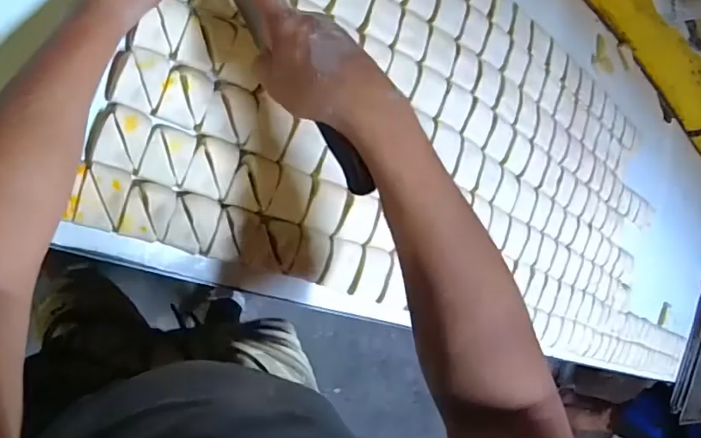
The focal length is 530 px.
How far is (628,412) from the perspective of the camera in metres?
1.681

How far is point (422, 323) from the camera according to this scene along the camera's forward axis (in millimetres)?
366

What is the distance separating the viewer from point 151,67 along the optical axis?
1.349ft

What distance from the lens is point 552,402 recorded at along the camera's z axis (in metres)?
0.334

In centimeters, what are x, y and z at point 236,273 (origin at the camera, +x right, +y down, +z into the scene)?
(-10.8, 5.2, 49.5)

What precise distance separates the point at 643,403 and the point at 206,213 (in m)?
1.913

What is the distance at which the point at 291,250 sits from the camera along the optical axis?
0.512 metres

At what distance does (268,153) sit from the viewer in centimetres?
48.2

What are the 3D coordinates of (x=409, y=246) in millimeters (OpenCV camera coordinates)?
(40, 18, 357)

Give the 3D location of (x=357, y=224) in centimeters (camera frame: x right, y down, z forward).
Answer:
(0.8, 0.6, 55.5)

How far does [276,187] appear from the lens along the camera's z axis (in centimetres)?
49.3

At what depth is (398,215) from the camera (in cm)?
35.7

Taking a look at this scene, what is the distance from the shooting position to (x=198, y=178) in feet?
1.468
